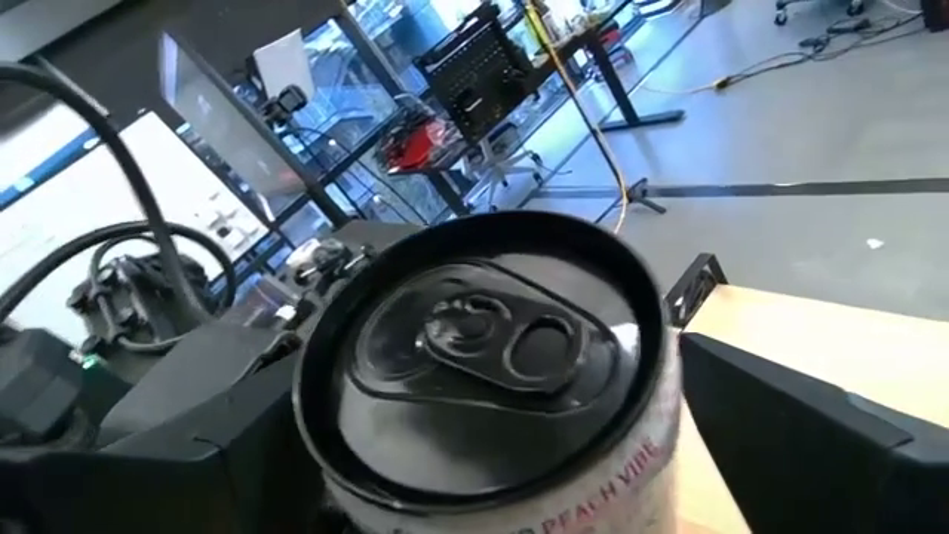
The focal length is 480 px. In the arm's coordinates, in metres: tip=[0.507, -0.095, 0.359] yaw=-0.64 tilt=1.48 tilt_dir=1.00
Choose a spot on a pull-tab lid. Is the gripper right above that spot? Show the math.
Pull-tab lid: pixel (482, 334)
Spot straight below the gripper: (530, 348)
Offset right in the picture: about 0.004 m
Offset up in the picture: about -0.026 m, after correcting for the viewing angle (in raw pixels, the point is above the landing spot)
Picture right, in the arm's axes = (cos(yaw), sin(yaw)) = (cos(-0.64), sin(-0.64)) = (0.802, -0.597)
Picture up, in the arm's axes = (-sin(yaw), cos(yaw)) = (0.597, 0.802)
Move = offset right * picture right + offset up * picture up = 0.004 * (0.802, -0.597) + (-0.026) * (0.597, 0.802) = (-0.012, -0.023) m
Target = tip + move = (0.507, -0.095) + (-0.012, -0.023) = (0.495, -0.118) m
Length of the move = sqrt((-0.012)^2 + (-0.023)^2) = 0.026 m
Lined up (within 0.02 m)? 0.026 >= 0.02, so no
